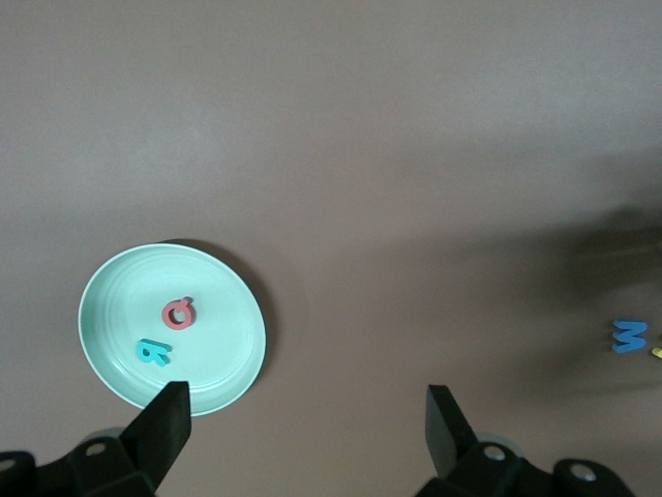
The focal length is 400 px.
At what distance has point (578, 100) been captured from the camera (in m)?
0.387

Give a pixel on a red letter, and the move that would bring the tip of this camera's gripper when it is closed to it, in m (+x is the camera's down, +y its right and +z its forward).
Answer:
(176, 312), offset (0.002, -0.161, 0.268)

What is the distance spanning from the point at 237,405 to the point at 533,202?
15.70 inches

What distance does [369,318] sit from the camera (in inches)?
17.42

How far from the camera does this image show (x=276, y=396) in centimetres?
46.7

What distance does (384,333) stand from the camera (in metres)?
0.447

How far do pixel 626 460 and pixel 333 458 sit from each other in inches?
14.07

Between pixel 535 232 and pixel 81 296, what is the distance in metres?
0.496

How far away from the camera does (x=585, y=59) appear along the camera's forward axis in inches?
14.90

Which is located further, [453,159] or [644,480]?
[644,480]

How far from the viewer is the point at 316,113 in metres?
0.391

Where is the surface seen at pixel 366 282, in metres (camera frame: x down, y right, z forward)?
(0.031, 0.035, 0.432)

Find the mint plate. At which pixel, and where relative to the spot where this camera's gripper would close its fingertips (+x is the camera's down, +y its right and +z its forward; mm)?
[113,299], offset (-12, -230, 268)

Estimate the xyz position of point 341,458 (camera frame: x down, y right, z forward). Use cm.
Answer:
(25.0, 0.9, 48.7)

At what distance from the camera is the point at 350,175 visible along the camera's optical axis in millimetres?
405

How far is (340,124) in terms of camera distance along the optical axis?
1.292 feet

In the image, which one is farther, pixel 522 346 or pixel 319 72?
pixel 522 346

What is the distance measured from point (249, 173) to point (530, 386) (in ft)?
1.298

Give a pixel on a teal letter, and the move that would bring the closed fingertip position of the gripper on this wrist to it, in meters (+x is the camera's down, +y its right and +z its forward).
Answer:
(153, 353), offset (0.050, -0.191, 0.281)

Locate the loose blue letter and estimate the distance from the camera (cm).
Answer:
(629, 335), 44.0 cm

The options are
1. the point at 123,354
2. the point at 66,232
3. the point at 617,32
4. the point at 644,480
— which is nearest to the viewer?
the point at 617,32
